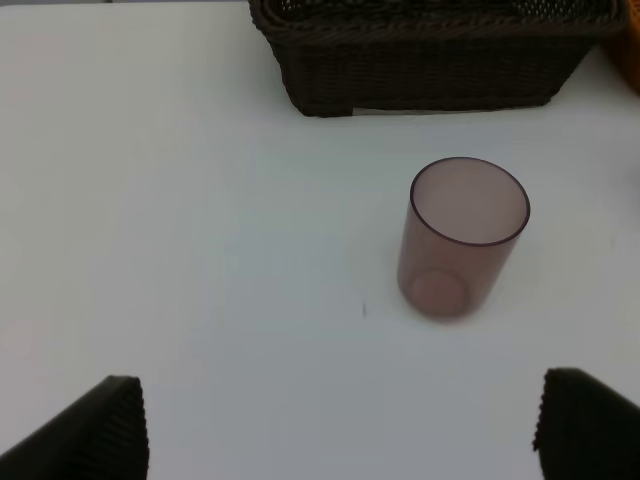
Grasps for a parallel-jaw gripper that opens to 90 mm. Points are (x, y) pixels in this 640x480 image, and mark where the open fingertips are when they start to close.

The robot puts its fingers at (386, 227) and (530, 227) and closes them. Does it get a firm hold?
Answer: Yes

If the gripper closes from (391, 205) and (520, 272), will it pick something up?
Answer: Yes

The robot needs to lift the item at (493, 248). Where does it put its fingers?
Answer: [[388, 206], [532, 254]]

